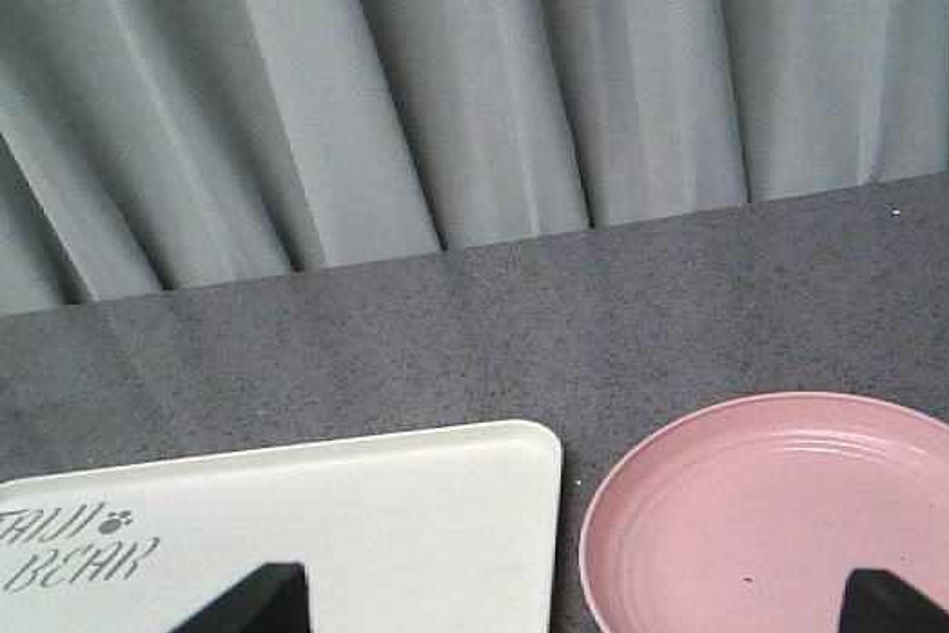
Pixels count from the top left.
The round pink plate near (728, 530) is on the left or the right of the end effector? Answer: right
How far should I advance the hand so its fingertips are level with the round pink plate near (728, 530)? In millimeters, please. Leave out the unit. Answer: 287
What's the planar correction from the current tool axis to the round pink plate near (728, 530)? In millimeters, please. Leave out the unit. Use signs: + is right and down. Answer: 77, 143
